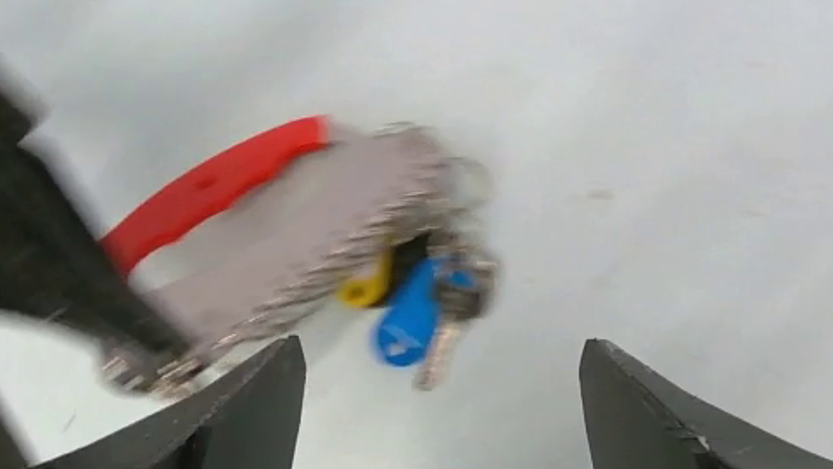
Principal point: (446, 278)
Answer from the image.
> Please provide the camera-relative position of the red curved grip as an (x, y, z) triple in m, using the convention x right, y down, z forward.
[-0.090, -0.038, 0.267]
